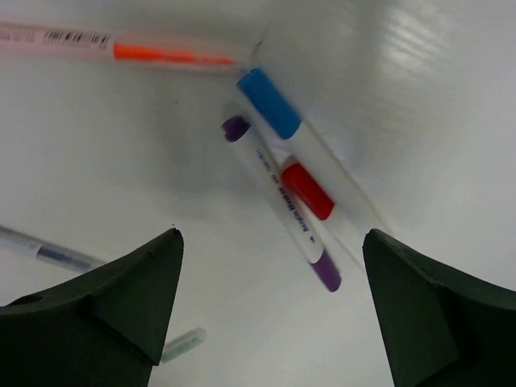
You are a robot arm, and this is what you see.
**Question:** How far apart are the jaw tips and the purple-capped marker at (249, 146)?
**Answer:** approx. 4.2 cm

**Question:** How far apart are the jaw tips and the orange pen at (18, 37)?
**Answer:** approx. 13.0 cm

